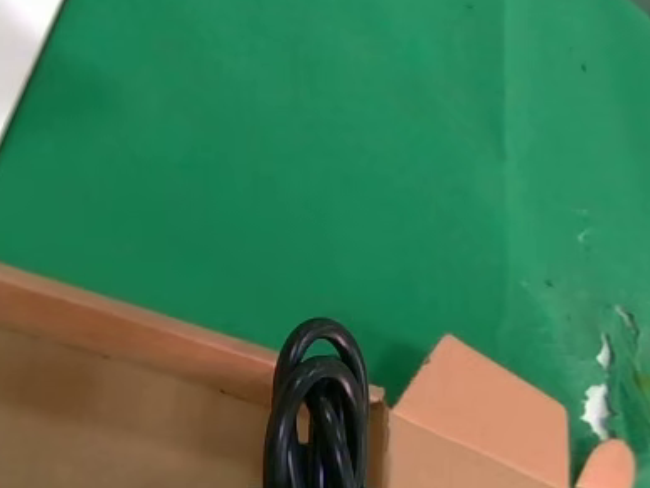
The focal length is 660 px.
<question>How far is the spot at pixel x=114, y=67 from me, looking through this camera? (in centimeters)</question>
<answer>34.0 centimeters.</answer>
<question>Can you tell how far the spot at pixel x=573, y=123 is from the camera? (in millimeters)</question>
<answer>537 millimeters.</answer>
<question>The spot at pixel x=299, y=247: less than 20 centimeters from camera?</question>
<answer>No.</answer>
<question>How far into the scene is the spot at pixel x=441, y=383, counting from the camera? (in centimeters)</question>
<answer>31.7 centimeters.</answer>
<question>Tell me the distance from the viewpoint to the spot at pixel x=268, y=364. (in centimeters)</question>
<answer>27.1 centimeters.</answer>
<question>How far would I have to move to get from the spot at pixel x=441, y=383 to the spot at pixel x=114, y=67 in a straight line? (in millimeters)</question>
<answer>231 millimeters.</answer>
